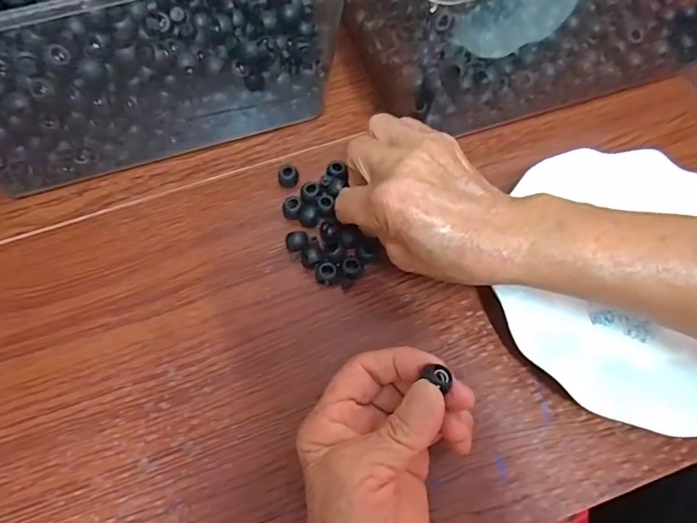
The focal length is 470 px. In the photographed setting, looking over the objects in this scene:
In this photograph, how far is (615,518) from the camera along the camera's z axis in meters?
0.392

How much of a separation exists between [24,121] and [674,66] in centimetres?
46.1

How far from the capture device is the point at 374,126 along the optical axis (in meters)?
0.288

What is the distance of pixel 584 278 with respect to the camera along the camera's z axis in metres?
0.237

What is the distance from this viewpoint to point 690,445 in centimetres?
28.1

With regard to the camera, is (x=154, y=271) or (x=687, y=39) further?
(x=687, y=39)

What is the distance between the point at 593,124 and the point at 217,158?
0.296 meters

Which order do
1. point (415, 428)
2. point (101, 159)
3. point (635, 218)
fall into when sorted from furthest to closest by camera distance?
point (101, 159) → point (635, 218) → point (415, 428)

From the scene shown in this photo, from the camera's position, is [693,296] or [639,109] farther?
[639,109]

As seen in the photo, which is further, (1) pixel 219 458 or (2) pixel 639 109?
(2) pixel 639 109

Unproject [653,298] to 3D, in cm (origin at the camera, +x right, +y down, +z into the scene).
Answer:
(14.5, 1.8, 23.1)

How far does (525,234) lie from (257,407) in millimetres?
181

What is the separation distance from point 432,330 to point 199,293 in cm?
15.6

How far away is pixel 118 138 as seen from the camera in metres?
0.323

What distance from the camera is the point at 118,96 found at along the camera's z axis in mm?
291

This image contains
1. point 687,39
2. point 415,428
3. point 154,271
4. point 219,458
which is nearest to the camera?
point 415,428

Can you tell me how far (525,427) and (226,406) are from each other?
180 millimetres

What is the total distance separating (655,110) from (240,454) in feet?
1.306

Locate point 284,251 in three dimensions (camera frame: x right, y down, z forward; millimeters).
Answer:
(-45, -7, 324)

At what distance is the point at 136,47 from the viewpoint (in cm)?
26.3

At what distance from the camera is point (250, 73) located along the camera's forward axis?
0.311 meters

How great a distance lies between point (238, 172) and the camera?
35.8 centimetres

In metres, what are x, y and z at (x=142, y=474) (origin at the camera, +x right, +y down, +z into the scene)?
(-0.121, 0.125, 0.267)
